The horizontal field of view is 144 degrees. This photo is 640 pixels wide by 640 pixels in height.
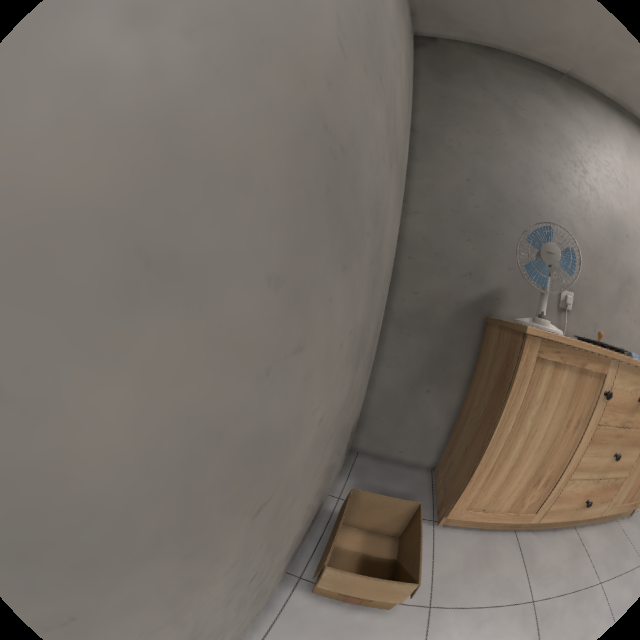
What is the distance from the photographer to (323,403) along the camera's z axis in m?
0.369

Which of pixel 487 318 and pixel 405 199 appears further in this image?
pixel 405 199

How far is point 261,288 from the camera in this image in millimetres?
148

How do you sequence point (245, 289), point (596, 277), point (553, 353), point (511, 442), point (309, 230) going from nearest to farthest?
point (245, 289)
point (309, 230)
point (553, 353)
point (511, 442)
point (596, 277)

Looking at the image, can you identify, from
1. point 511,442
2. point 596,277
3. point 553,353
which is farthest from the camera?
point 596,277

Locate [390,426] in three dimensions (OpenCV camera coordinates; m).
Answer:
(0.336, 0.507, 1.112)

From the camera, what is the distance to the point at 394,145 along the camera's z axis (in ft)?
1.759

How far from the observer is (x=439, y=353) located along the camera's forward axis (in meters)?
1.019

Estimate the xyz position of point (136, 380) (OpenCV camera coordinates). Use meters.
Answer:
(-0.068, 0.022, 0.076)

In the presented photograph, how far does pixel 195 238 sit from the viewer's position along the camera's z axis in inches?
3.59

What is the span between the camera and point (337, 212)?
9.61 inches

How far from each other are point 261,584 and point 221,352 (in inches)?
19.65

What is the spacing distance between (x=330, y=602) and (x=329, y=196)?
890mm

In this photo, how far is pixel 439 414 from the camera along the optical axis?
1031 millimetres

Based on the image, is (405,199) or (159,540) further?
(405,199)

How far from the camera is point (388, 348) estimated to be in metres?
1.093

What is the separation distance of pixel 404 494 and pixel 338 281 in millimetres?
1039

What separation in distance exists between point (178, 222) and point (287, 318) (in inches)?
4.71

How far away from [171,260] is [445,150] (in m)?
1.310

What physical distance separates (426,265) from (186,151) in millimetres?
1079

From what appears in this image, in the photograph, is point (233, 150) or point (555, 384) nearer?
point (233, 150)

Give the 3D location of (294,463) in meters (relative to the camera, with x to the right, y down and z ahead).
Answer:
(-0.033, 0.187, 0.296)

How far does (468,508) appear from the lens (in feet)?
2.071
